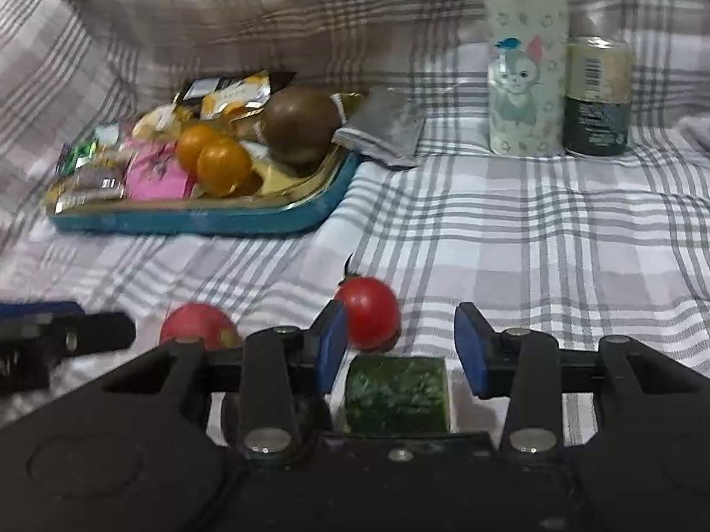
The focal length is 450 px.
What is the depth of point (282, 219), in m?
0.29
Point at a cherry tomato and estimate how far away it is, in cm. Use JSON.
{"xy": [195, 321], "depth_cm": 19.0}
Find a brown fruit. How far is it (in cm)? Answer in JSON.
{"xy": [299, 119], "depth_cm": 31.8}
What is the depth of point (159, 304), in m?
0.25
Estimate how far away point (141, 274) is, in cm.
26.3
